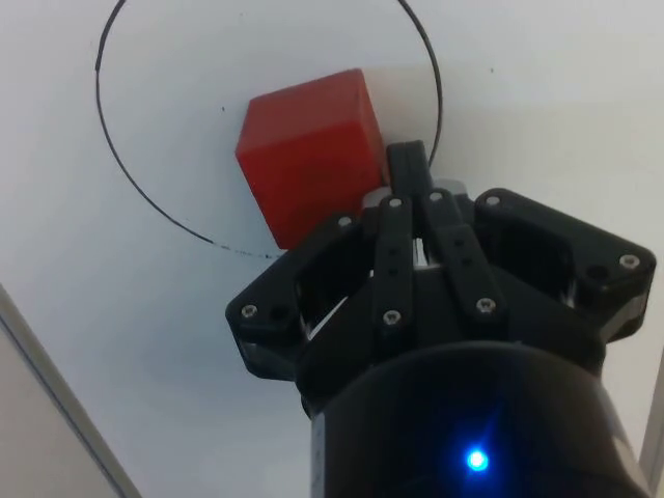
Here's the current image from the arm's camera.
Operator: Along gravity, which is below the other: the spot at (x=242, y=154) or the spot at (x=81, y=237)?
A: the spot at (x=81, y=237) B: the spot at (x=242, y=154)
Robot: A
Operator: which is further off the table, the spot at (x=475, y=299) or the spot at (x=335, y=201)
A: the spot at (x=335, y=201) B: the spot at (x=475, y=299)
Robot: B
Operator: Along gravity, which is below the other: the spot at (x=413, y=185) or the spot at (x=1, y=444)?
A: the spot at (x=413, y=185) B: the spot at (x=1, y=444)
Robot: B
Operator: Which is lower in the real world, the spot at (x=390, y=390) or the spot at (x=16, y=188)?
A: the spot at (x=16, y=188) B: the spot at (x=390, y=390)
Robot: A
